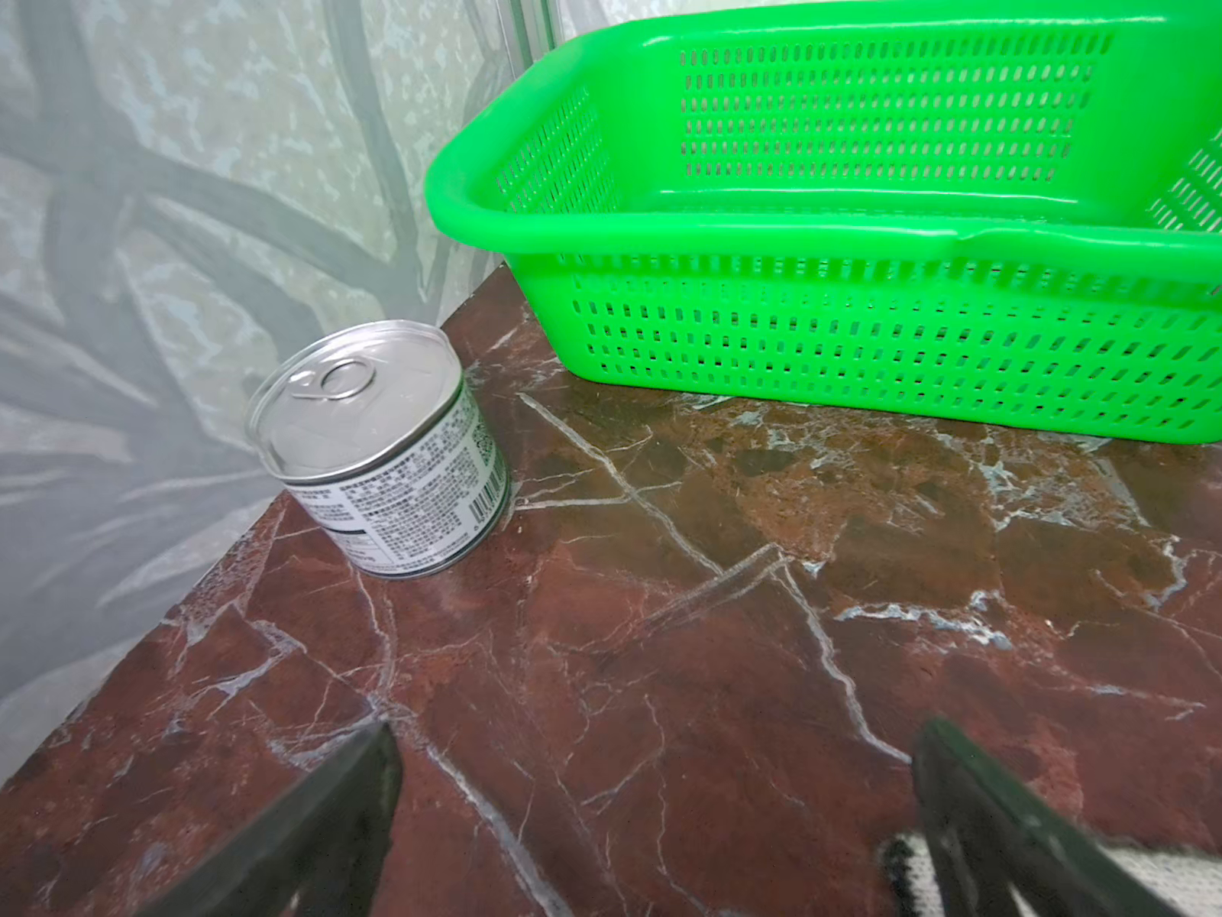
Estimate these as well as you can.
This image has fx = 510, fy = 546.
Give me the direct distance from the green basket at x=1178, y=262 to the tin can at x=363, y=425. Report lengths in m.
About 0.240 m.
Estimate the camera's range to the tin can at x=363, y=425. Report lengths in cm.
About 17.4 cm.
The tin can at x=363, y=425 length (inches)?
About 3.8 in.
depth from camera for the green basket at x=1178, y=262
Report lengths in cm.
About 13.1 cm.
